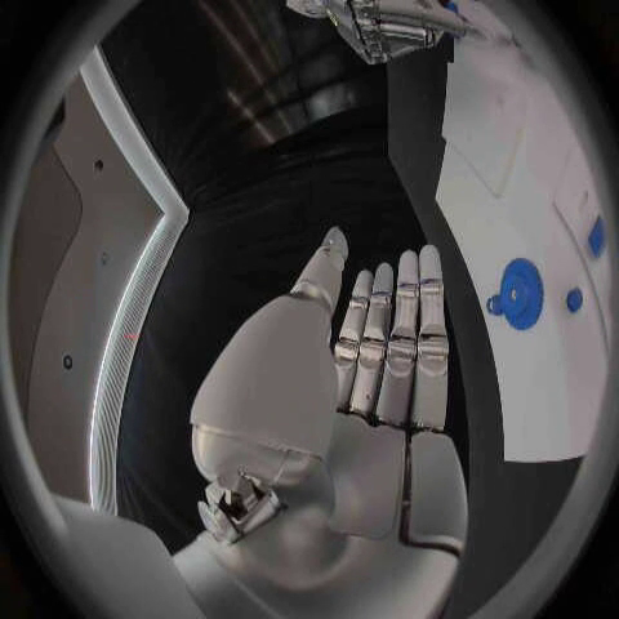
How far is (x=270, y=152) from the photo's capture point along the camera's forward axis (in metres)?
1.151

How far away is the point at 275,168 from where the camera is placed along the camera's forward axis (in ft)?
3.995

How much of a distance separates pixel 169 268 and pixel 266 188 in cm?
101.0

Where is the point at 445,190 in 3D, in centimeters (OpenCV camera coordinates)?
(24.6, -17.6, 23.5)

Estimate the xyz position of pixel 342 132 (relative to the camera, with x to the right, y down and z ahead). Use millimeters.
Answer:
(227, -1035, 1007)

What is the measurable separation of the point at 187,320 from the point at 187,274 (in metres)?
0.353

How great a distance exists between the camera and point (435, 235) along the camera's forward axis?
11.83 inches

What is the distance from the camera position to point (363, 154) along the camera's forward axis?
3.351 ft

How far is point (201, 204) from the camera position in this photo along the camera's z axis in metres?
1.476

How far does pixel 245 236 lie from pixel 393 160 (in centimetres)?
88.8

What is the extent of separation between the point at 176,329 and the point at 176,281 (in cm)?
38.4

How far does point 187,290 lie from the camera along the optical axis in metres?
1.013

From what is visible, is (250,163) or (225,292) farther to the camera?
(250,163)

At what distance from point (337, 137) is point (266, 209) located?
688 millimetres

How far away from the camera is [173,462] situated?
601mm

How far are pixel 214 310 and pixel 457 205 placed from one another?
1.021 m

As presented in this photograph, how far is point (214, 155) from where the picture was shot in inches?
44.23

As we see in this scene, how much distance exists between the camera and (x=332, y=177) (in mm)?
1022

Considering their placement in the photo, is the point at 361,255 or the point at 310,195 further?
the point at 310,195

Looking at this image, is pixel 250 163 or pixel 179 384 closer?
pixel 179 384

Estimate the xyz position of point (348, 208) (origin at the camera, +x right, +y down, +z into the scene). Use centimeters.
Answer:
(20.5, -44.4, 87.5)
